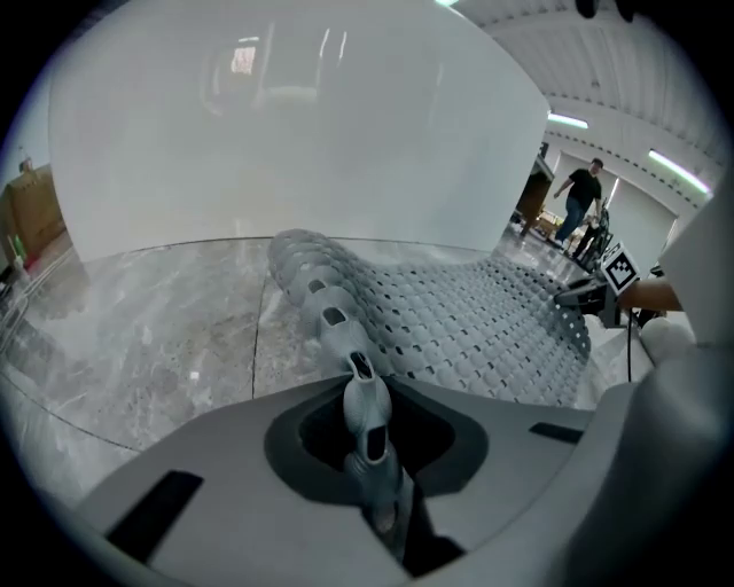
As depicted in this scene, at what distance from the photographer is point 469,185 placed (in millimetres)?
363

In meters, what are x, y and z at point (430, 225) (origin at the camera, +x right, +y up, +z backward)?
(0.159, 0.170, -0.416)

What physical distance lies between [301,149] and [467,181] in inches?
14.98

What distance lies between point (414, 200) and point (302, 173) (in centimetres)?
24.0

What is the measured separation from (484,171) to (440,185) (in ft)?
0.479

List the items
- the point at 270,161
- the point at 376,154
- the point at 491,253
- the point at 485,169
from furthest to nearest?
the point at 491,253
the point at 485,169
the point at 376,154
the point at 270,161

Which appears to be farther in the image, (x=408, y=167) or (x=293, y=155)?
(x=408, y=167)

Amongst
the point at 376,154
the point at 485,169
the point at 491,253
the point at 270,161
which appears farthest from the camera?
the point at 491,253

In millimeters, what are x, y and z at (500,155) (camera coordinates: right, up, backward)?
(347, 359, -319)

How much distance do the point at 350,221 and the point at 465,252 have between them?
1.179ft

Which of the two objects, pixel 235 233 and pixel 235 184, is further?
pixel 235 233

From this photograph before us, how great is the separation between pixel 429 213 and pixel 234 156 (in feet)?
1.371

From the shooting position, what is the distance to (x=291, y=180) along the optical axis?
0.262m

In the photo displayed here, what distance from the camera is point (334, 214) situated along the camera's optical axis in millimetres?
331

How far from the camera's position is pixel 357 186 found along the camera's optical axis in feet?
1.000

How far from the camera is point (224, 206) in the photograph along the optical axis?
0.245m

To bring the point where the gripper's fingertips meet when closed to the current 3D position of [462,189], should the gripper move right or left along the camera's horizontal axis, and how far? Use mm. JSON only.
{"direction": "right", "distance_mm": 227}

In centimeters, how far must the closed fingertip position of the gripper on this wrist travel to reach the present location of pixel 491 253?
65.1

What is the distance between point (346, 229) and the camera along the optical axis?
36.0 cm

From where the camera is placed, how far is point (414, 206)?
36.9 cm

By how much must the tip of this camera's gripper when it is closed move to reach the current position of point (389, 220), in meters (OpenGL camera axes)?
(0.039, 0.214, -0.266)

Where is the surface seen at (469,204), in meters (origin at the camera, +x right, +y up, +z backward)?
(0.273, 0.236, -0.404)

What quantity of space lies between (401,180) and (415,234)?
141 mm

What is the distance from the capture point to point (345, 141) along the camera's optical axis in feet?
0.797

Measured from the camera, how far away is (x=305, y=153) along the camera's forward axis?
0.238 metres
